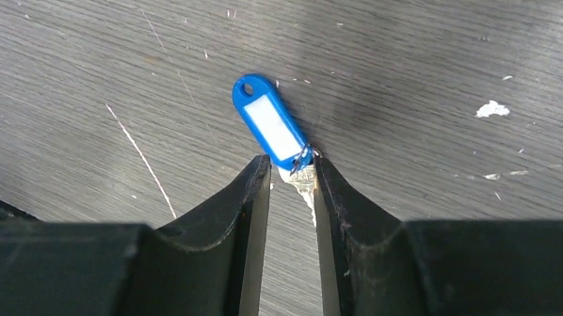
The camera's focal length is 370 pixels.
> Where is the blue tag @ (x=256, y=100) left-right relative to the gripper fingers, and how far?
Around 1.5 centimeters left.
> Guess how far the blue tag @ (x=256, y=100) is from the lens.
Maybe 15.9 centimeters.
